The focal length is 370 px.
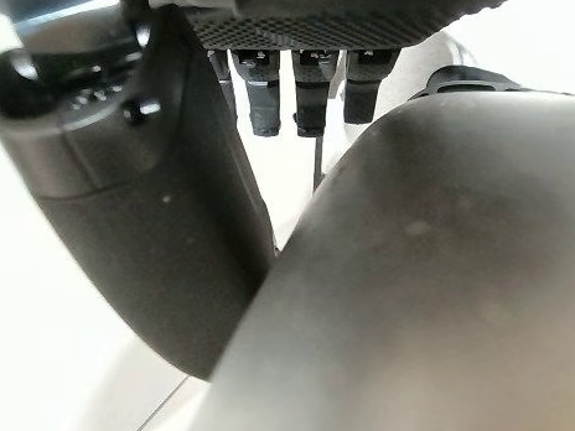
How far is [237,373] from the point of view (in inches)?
2.57

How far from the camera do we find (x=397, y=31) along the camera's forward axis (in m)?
0.071

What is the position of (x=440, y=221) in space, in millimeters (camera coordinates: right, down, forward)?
(30, 1, 74)

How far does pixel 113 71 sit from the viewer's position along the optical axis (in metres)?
0.055

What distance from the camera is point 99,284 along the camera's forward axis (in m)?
0.073

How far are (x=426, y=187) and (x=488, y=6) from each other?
0.113 ft

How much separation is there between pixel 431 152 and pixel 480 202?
0.019 m

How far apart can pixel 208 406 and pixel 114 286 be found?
0.093 ft

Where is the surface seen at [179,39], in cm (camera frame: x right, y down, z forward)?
(-1.7, -2.7, 5.7)

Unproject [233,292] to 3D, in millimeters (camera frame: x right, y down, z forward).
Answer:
(-12, 16, 80)

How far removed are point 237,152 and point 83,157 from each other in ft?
0.088

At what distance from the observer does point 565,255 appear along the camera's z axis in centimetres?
6.3

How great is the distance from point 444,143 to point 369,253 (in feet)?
0.119

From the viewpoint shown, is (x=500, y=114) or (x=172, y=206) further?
(x=500, y=114)

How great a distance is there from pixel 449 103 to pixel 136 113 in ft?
0.275

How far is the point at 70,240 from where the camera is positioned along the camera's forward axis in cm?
6.5

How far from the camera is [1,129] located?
0.172 feet

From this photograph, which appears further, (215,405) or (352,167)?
(352,167)

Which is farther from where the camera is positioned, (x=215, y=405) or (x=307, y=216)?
(x=307, y=216)

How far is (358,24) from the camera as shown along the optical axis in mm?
67

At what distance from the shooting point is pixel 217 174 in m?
0.067
